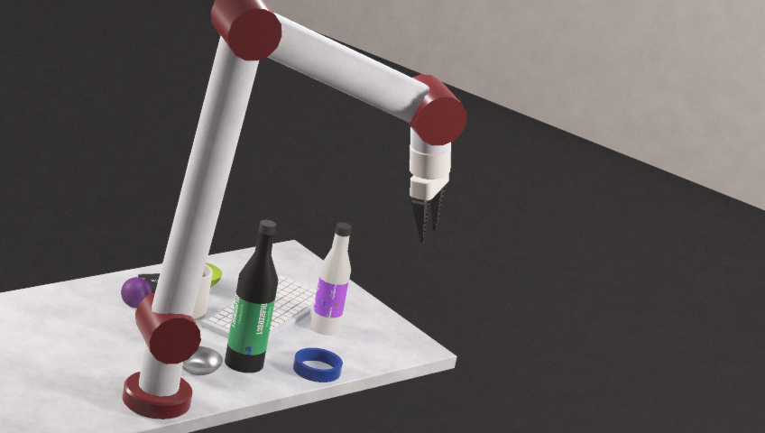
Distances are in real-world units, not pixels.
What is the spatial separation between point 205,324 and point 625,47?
3.245 metres

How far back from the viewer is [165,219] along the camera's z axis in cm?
615.8

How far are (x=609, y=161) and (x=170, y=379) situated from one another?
3.529 m

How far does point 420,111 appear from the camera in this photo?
3793 mm

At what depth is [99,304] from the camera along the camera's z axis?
4.250 meters

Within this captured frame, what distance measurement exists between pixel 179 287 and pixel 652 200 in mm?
3371

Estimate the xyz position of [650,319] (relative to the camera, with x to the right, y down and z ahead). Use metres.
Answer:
(0.766, 0.295, 6.126)

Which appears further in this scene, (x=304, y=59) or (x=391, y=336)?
(x=391, y=336)

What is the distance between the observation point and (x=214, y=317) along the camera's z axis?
4.253 meters

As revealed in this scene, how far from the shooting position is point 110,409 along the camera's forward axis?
12.756 ft

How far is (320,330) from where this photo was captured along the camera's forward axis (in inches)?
169.24

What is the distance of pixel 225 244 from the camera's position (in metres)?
6.083

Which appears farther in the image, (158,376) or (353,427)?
(353,427)

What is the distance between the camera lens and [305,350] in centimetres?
417.6

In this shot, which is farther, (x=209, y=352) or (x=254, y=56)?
(x=209, y=352)

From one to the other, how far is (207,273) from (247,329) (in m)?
0.252

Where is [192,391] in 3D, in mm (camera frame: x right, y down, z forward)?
(-349, 322, 3938)
